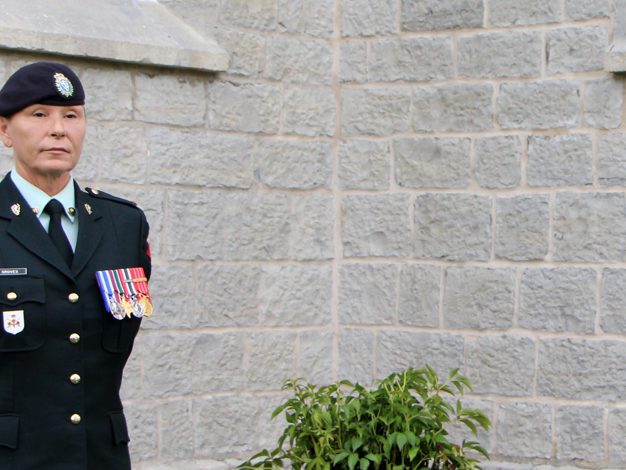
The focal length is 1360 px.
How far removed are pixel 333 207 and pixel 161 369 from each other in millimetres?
1122

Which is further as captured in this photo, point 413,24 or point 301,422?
point 413,24

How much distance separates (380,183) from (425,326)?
675 mm

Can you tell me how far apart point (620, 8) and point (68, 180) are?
2834mm

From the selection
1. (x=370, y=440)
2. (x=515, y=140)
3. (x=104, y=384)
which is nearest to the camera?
(x=104, y=384)

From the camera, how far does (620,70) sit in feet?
17.8

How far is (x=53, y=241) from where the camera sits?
3.41 m

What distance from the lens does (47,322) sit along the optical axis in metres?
3.34

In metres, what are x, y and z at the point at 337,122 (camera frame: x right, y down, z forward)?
(0.12, -0.51, 6.25)

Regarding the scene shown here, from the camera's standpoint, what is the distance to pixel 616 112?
5.49 m

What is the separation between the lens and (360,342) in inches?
243

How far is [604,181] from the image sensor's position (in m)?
5.51

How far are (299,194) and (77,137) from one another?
278 centimetres

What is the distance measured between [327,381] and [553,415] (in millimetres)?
1123

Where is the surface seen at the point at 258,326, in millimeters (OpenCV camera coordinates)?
(-232, 397, 6001)

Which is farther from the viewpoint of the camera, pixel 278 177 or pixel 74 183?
pixel 278 177

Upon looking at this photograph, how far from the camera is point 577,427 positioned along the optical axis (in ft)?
18.2

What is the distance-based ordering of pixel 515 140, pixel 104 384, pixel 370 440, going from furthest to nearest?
pixel 515 140, pixel 370 440, pixel 104 384

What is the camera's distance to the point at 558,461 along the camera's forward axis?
18.4 feet

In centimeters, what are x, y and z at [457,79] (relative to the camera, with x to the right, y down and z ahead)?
(63, -68, 592)

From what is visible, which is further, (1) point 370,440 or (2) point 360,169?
(2) point 360,169

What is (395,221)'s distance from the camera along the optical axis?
19.9 ft

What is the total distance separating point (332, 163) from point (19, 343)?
3.09m
